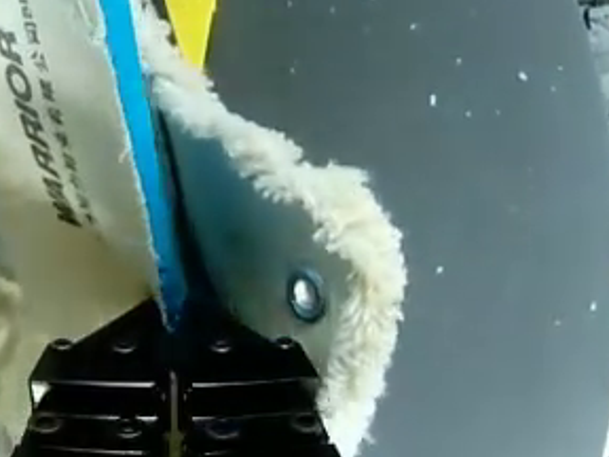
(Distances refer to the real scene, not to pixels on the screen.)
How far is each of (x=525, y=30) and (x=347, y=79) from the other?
98 millimetres

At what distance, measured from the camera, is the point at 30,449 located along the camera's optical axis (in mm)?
59

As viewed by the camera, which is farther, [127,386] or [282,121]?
[282,121]

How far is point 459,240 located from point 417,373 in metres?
0.06

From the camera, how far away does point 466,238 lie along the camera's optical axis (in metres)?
0.18

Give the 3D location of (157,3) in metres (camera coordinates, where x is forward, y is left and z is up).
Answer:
(0.114, 0.041, 0.066)

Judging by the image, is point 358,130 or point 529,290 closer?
point 358,130

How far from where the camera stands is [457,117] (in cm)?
17.2

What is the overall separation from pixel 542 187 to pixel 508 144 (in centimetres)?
2.8

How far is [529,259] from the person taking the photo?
188mm

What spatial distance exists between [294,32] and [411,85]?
1.97 inches

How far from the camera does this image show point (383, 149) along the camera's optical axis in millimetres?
166

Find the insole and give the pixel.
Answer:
(43, 47)

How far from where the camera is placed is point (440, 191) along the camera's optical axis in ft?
0.57

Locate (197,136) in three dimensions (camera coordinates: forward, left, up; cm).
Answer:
(8.0, 2.0, 1.7)

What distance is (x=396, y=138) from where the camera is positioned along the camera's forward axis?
0.547 ft

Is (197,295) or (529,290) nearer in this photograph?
(197,295)

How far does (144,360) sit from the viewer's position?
0.271ft
